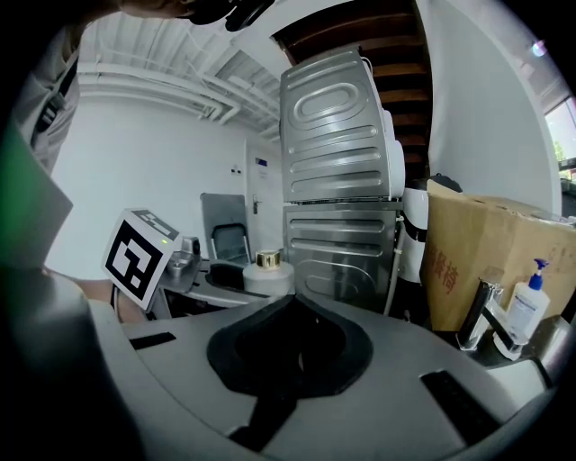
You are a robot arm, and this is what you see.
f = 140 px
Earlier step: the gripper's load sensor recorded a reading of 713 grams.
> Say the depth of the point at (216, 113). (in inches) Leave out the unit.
52.2
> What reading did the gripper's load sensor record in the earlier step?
713 grams.
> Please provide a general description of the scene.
The photo shows an indoor area with white walls, a door, and exposed pipes along the ceiling. Two stacked appliances with grey metal panels stand near the centre, with a cardboard box, a faucet and a pump bottle to the right. A panel bearing a black-and-white square marker is on the left, and part of the gripper is visible in the foreground.
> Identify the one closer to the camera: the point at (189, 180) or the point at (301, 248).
point at (301, 248)
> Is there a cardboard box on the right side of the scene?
Yes, a brown cardboard box is on the right side.
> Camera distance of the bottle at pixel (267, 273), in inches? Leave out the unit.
6.0
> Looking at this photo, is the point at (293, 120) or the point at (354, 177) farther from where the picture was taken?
point at (293, 120)
